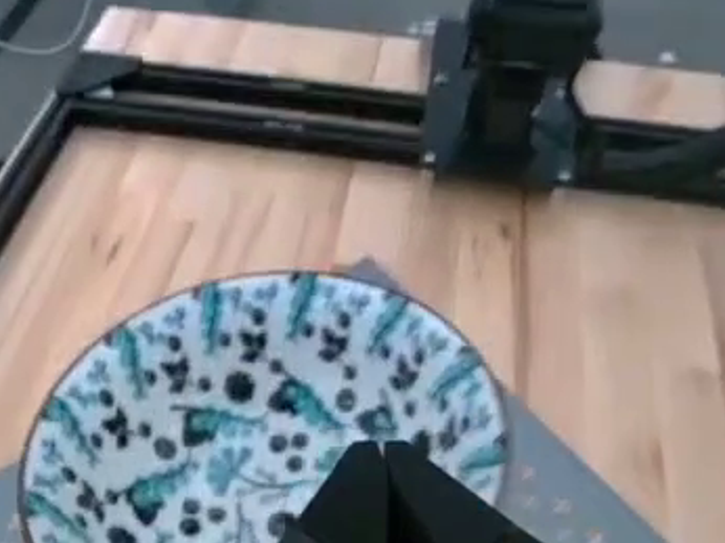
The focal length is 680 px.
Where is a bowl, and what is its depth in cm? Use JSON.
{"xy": [279, 365], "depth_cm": 20.9}
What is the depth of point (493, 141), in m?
0.53
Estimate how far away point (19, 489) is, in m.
0.16
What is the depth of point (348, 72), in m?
0.63
